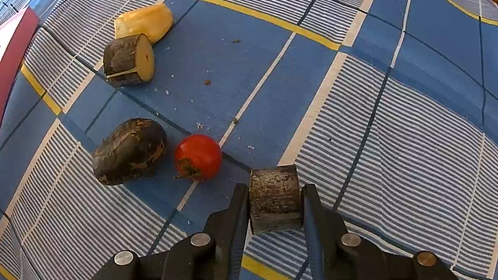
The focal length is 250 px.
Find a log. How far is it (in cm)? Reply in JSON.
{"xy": [276, 199], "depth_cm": 11.2}
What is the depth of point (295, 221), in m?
0.11
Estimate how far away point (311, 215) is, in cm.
9.6
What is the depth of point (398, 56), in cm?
17.8
